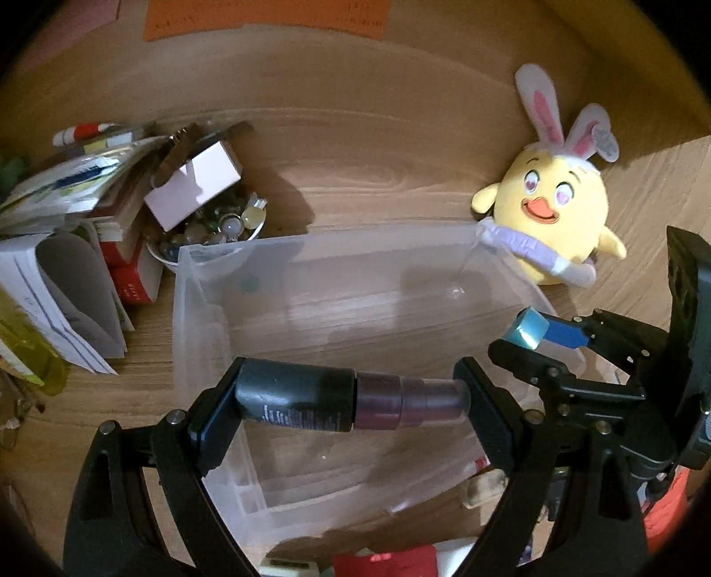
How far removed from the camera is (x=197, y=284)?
0.537ft

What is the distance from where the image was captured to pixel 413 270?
0.815 ft

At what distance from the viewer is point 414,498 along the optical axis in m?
0.139

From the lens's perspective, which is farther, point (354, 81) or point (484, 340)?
point (484, 340)

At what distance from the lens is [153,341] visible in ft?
0.584

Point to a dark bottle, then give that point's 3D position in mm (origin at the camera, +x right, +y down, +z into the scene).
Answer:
[311, 402], at (-15, 40, 88)

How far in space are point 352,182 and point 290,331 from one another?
0.176 metres

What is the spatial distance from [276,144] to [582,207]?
0.330 m

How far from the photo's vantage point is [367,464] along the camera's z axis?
0.513 ft

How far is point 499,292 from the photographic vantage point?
0.766ft

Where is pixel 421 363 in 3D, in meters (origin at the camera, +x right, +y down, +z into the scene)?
(0.055, 0.063, 0.216)

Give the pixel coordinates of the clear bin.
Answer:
[213, 284]

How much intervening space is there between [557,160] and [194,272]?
36.6 cm

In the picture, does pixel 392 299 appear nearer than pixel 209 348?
No

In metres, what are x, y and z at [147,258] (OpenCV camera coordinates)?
(-0.169, -0.024, 0.174)

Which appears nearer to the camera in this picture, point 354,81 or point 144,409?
point 144,409

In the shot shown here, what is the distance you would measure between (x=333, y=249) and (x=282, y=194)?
12.2 cm

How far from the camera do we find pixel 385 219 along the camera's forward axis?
34.0 centimetres

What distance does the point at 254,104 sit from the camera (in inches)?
7.43
